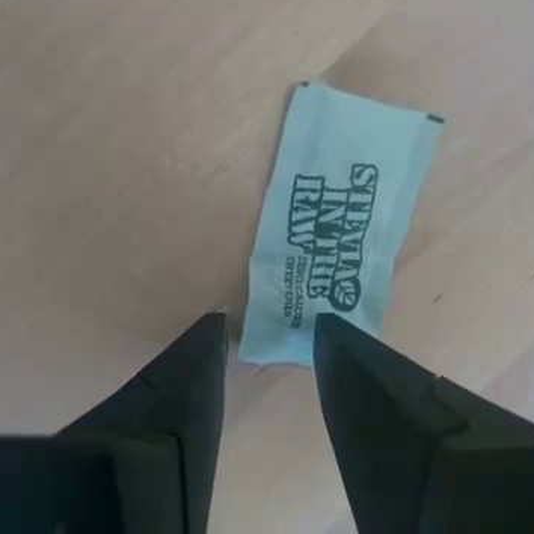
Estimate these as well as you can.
Q: Looking at this photo, what's the depth of the white Stevia packet?
(1) 0.48 meters (2) 0.10 meters (3) 0.22 meters (4) 0.05 meters
A: (2)
Q: Estimate the actual length of the white Stevia packet.
(1) 0.06 meters (2) 0.10 meters
A: (1)
